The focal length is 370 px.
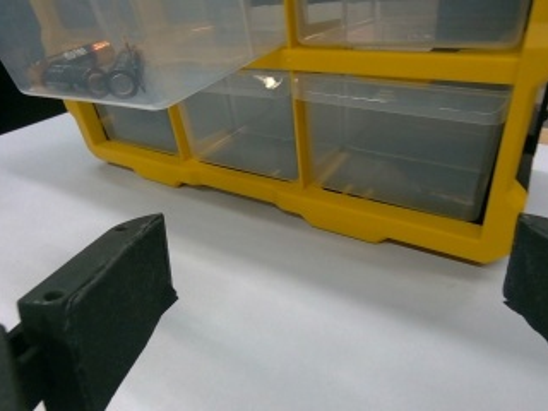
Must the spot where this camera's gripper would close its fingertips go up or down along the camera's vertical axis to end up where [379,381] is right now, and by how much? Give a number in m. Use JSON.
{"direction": "down", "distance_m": 0.072}

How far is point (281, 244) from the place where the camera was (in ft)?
0.835

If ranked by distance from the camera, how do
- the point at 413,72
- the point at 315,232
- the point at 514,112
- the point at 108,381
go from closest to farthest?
the point at 108,381 → the point at 514,112 → the point at 413,72 → the point at 315,232

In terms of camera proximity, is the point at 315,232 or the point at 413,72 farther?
the point at 315,232

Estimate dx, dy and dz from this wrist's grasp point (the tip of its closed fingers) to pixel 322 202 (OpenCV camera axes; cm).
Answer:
(1.5, -0.8, 13.8)

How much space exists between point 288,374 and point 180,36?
0.519 ft

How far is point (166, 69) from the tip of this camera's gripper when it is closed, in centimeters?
10.2

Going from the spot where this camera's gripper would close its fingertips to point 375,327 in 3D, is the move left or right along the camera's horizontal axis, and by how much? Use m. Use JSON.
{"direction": "right", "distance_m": 0.034}

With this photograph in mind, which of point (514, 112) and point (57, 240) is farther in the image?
point (57, 240)

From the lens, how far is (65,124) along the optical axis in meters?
0.553

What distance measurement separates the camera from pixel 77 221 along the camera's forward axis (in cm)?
31.9

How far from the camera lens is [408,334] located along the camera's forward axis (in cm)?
18.0

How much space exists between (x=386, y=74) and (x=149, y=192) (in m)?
0.236

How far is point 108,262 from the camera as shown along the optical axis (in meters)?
0.073

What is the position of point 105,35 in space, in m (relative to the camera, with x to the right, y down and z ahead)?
(-0.069, -0.070, 0.159)

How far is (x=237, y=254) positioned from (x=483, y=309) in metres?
0.151

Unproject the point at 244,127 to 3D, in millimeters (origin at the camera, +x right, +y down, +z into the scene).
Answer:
(-22, -58, 279)

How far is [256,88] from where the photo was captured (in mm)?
237

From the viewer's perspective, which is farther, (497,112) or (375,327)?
(375,327)

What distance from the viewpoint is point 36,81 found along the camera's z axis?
200 mm

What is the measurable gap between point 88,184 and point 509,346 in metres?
0.371

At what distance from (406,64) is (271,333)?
15.2cm

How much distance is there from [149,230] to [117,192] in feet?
0.955

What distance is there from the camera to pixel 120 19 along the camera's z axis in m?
0.150

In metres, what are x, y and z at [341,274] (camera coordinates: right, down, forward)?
(0.041, 0.042, 0.221)

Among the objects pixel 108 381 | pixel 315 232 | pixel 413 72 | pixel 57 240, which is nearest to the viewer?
pixel 108 381

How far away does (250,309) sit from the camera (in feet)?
0.689
